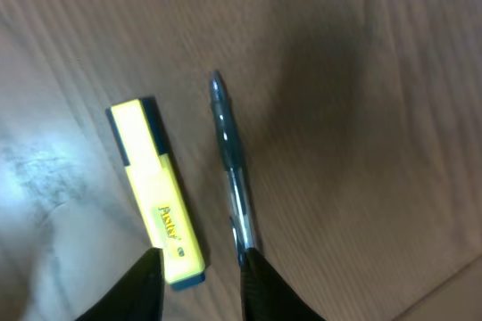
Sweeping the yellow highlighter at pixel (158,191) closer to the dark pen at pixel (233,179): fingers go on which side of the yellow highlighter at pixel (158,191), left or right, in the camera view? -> Left
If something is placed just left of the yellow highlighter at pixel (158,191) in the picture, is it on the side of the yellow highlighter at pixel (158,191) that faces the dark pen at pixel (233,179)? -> No
